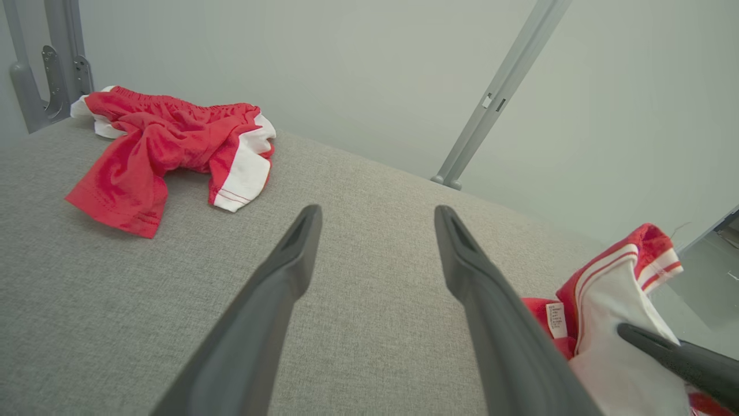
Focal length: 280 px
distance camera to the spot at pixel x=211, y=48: 65.3 centimeters
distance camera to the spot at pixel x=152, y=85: 70.0 centimeters
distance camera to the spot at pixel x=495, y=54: 65.4 centimeters
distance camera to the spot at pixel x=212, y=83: 69.9 centimeters
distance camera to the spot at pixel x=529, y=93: 70.9 centimeters
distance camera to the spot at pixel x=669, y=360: 16.5 centimeters
